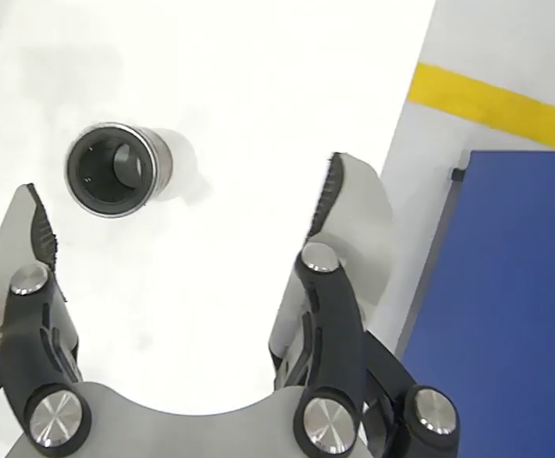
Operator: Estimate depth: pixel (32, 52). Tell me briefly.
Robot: I'd say 23.3 centimetres.
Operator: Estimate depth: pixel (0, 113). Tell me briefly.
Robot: I'd say 23.9 centimetres.
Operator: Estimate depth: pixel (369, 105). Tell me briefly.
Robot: I'd say 27.3 centimetres.
